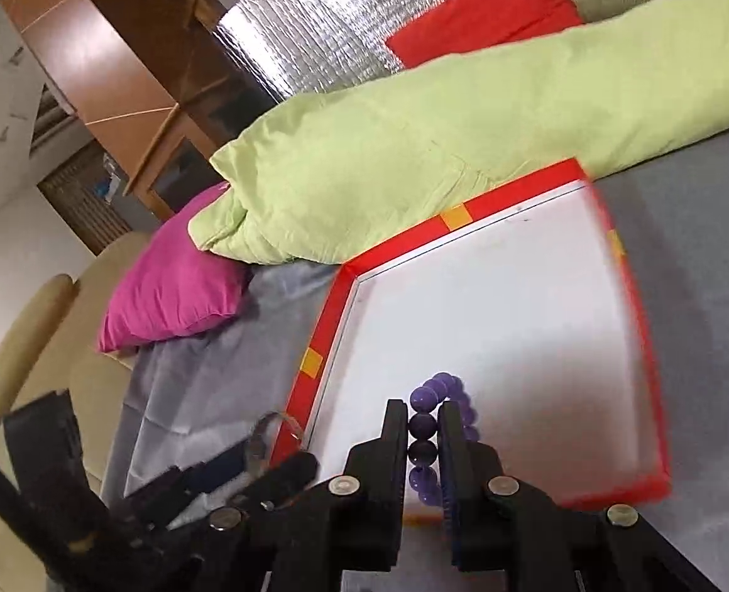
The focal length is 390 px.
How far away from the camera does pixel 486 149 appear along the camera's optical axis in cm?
32.6

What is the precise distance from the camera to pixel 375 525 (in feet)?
0.226

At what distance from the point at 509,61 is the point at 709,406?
13.22 inches

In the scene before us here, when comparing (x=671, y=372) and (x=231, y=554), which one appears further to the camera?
(x=671, y=372)

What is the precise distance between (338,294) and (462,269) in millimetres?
141

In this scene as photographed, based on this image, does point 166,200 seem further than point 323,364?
Yes

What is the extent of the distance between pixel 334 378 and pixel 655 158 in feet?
1.138

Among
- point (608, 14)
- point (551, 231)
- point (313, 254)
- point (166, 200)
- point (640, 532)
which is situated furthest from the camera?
point (166, 200)

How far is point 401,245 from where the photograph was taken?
0.383m

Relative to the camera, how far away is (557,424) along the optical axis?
0.552 ft

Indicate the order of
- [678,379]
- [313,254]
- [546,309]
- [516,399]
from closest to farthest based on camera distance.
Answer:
[678,379] < [516,399] < [546,309] < [313,254]

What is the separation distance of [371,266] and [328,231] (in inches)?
2.90

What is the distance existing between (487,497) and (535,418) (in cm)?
12.7

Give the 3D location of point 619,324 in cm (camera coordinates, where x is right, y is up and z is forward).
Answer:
(13.9, -1.5, 17.8)

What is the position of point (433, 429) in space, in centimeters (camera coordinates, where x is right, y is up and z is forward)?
(2.1, -4.3, 11.7)

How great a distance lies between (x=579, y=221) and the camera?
255 millimetres

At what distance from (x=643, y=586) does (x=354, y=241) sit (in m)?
0.429

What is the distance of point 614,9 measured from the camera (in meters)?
0.513

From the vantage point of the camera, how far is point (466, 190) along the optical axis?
0.355m

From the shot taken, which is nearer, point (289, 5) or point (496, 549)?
point (496, 549)

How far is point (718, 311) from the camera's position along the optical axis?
0.139 metres

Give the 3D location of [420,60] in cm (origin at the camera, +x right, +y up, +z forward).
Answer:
(10.9, 53.9, 76.0)

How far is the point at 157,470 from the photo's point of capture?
1.701ft
